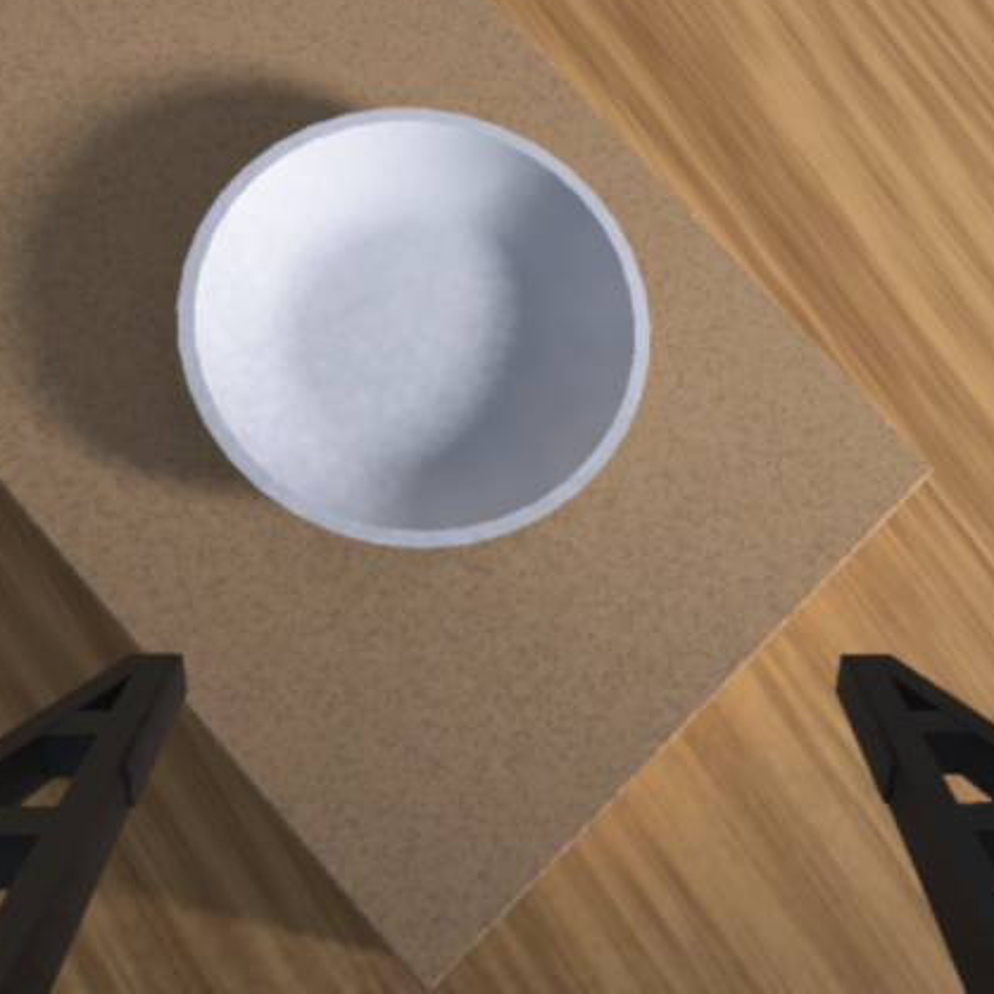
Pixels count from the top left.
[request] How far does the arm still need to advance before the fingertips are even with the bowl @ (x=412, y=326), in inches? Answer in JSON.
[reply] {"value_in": 4.7}
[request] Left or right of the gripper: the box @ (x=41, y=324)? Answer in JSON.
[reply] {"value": "left"}
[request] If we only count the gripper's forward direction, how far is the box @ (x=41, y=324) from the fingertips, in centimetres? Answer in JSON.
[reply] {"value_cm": 11.2}
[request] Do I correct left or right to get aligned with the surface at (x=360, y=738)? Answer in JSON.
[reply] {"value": "left"}
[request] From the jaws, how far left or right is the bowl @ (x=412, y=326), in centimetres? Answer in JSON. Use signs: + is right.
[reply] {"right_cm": -2.1}
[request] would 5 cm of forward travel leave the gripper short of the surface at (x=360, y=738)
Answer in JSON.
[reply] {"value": true}
